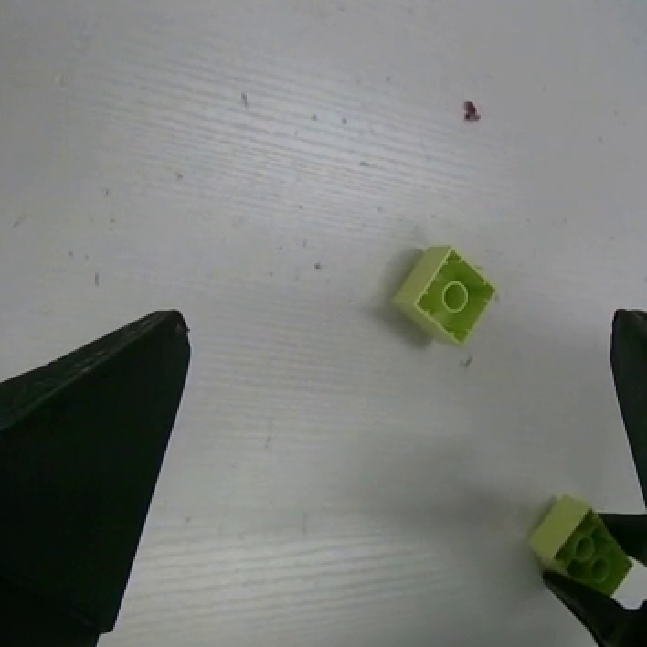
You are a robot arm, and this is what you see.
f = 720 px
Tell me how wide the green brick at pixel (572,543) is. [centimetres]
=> 3.2 cm, roughly.
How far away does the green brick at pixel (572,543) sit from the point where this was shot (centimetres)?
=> It's roughly 34.0 cm from the lens.
